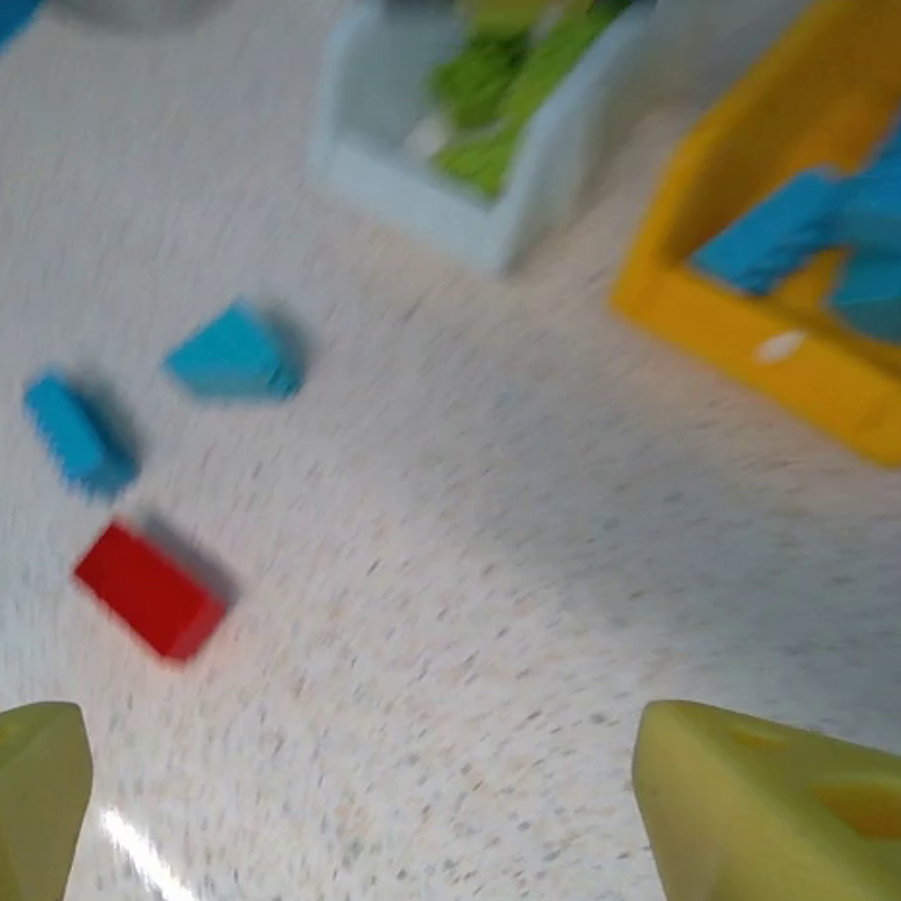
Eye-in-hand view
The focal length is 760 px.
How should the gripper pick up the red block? Grip it across its narrower sides.
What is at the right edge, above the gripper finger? It is a yellow-orange bin with blue pieces inside.
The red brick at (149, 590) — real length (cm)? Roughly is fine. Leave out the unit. 6
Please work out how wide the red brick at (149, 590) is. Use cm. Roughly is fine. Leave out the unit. 3
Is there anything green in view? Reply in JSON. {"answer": "yes"}
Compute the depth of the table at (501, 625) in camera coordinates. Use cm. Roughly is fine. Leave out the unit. 30
